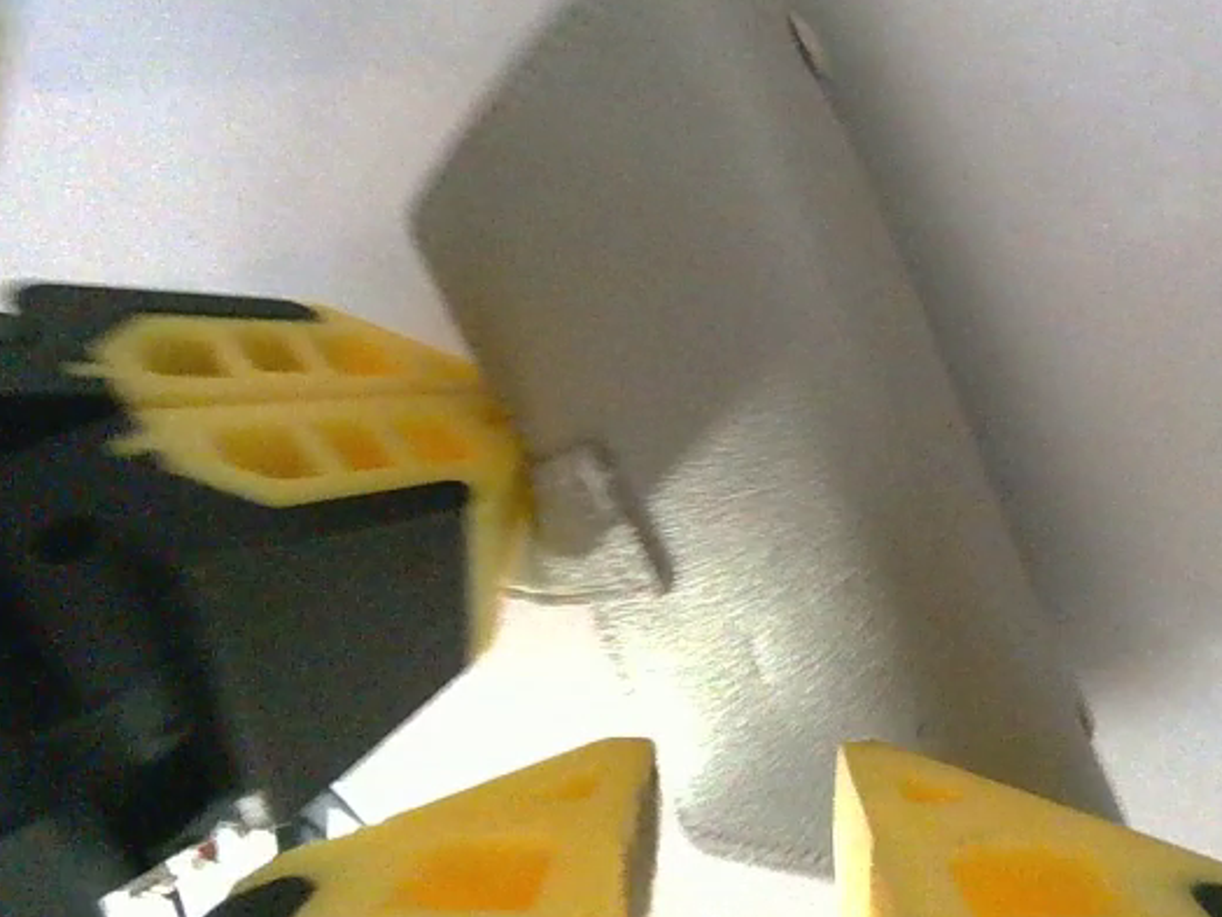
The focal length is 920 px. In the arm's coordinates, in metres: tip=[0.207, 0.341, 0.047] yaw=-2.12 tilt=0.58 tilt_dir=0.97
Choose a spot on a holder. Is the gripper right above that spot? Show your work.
Holder: at (740, 360)
Going straight down, the gripper lands at: (828, 690)
Error right in the picture ≈ -0.014 m
Error up in the picture ≈ 0.037 m
Picture right, in the arm's axes = (cos(yaw), sin(yaw)) = (cos(-2.12), sin(-2.12)) = (-0.522, -0.853)
Picture up, in the arm's axes = (-sin(yaw), cos(yaw)) = (0.853, -0.522)
Move = error right * picture right + error up * picture up = -0.014 * (-0.522, -0.853) + 0.037 * (0.853, -0.522) = (0.039, -0.007) m
New position = tip + move = (0.207, 0.341) + (0.039, -0.007) = (0.246, 0.334) m
Distance to move = sqrt(0.039^2 + (-0.007)^2) = 0.040 m
Lined up (within 0.02 m)? 0.040 >= 0.02, so no
